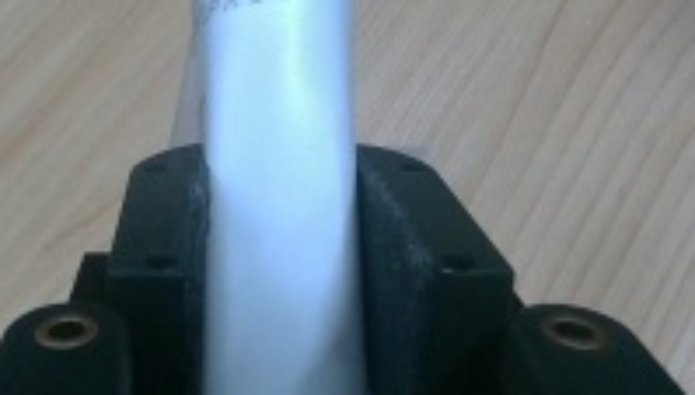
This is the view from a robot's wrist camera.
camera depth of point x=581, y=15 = 26.8 centimetres
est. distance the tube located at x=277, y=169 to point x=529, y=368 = 4.1 centimetres
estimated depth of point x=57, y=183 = 25.1 centimetres
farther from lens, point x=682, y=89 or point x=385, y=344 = Point x=682, y=89
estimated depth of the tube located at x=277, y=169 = 9.9 centimetres
